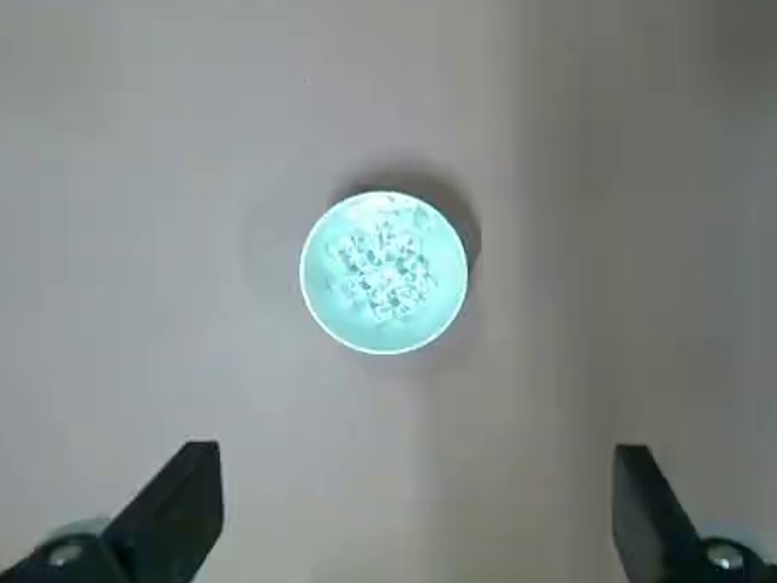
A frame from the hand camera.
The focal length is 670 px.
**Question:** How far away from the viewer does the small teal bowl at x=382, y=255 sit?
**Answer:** I'd say 57.1 centimetres.

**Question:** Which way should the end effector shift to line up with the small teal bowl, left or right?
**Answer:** I'd say left.

